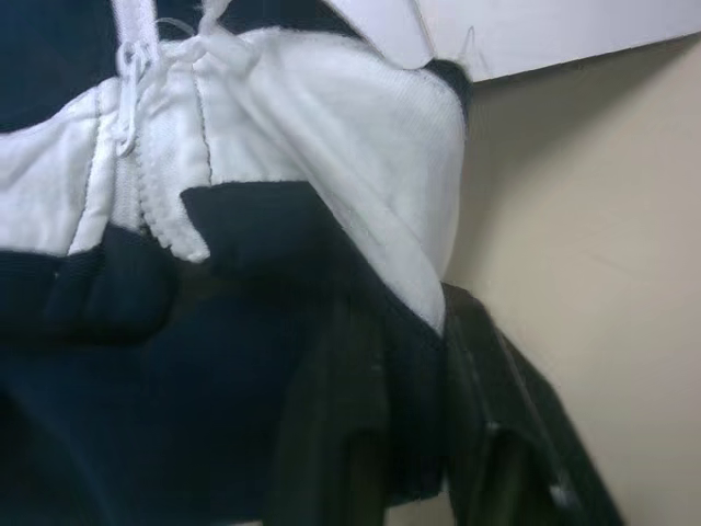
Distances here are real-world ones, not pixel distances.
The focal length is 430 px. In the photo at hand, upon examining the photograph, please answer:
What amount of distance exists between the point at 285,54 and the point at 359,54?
0.056ft

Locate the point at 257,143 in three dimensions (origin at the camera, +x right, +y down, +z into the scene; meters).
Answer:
(-0.021, -0.028, 0.099)

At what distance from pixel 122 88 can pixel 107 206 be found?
0.031 meters

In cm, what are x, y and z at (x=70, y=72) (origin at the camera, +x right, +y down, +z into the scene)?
(-7.5, -5.2, 11.4)

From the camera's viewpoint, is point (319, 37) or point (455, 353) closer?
point (455, 353)

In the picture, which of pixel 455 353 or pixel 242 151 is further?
pixel 242 151

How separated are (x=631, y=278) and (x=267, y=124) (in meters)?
0.086

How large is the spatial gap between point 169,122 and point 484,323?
3.48 inches

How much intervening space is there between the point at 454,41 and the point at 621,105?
1.67 inches

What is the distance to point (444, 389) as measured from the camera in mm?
72

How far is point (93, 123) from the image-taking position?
0.111 meters

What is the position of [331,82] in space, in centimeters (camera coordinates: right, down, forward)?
(-0.4, -3.9, 9.3)

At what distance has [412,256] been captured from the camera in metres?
0.081

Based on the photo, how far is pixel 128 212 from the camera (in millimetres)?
109

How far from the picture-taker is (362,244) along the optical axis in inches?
3.20

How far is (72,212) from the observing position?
0.110 m

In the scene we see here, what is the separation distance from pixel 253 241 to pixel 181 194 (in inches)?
1.00

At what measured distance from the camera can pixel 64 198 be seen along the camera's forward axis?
0.109 meters

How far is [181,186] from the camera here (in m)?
0.103

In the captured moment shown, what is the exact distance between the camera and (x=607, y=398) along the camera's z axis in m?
0.088
